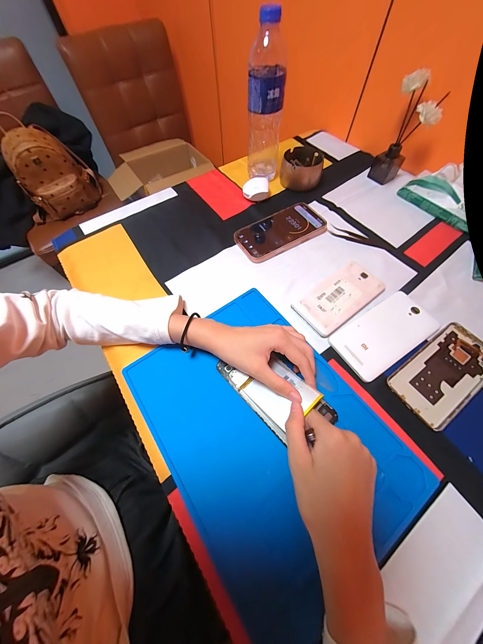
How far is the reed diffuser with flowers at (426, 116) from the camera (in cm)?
44.2
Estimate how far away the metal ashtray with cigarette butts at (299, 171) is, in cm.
48.2
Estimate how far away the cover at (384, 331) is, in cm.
31.6
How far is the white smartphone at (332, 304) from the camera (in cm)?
34.3
